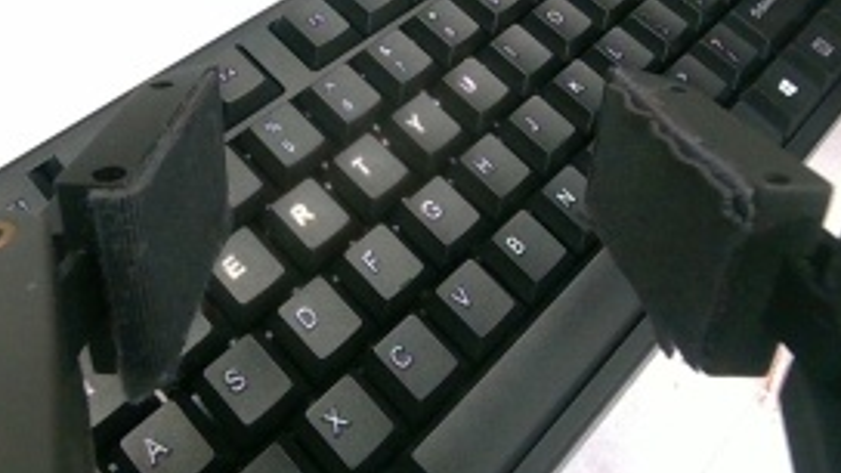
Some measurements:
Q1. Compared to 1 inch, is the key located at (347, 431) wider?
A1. No

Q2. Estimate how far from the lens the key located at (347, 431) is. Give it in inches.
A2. 5 inches

